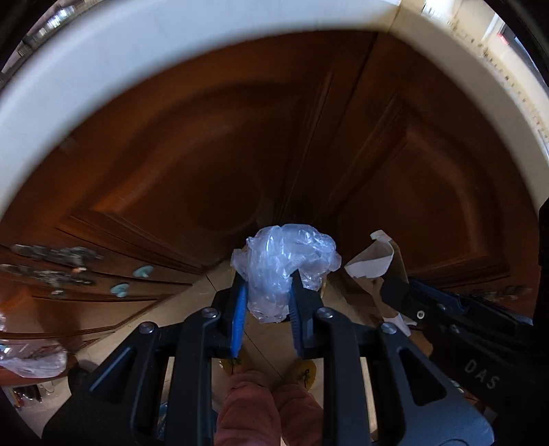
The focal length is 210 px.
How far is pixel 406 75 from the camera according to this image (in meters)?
0.15

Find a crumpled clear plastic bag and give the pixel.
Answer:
(287, 261)

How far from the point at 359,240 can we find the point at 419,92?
1.214 ft

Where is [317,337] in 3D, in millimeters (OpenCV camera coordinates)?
(18, 45, 71)

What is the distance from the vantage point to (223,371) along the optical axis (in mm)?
649

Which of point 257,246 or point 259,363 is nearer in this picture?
point 257,246

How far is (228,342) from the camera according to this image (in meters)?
0.07

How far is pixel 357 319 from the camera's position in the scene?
67.0 cm

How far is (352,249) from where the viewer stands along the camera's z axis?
1.708ft

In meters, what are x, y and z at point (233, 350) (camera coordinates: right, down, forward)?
(-0.013, 0.049, 0.067)

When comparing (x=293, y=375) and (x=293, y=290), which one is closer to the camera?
(x=293, y=290)

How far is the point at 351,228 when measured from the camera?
0.47 m

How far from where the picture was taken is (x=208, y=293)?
76.1cm

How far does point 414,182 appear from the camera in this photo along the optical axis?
23.0cm

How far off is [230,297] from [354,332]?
0.185 feet

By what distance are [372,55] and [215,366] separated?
0.95 m

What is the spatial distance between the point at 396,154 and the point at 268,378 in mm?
808

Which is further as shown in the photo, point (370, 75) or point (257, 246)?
point (370, 75)
